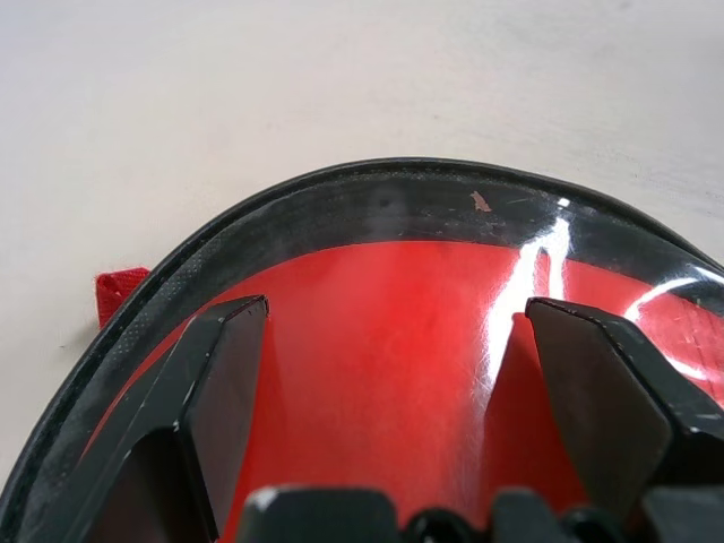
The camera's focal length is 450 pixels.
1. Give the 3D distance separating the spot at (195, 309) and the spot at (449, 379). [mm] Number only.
65
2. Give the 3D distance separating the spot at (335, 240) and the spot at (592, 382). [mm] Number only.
80
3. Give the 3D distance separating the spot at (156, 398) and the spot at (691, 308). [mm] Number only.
134
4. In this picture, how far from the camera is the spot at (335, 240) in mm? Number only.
135
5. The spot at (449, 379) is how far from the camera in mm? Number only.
105
